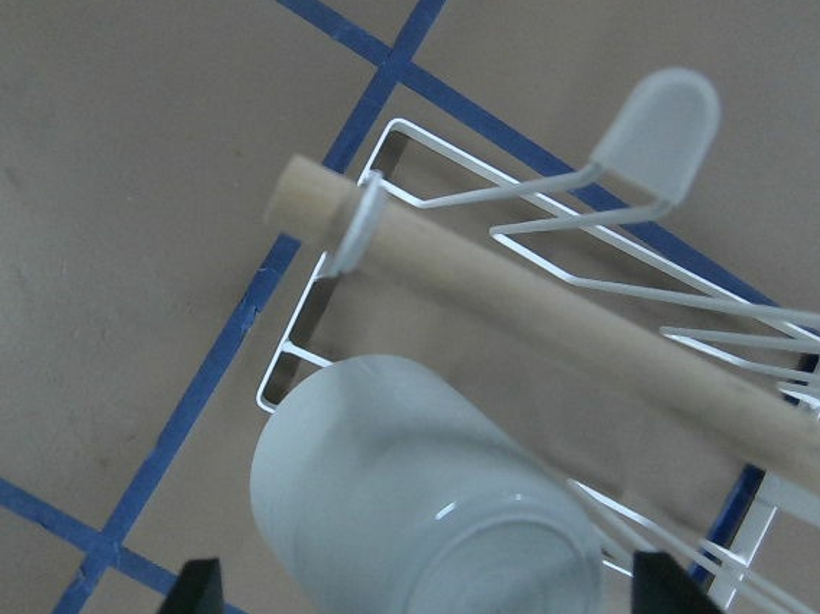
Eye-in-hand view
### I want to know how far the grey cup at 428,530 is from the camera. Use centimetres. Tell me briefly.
13.2 cm or so.

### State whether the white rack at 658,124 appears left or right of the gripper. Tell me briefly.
Right!

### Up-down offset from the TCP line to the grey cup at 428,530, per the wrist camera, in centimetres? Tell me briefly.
2.1 cm up in the tool frame.

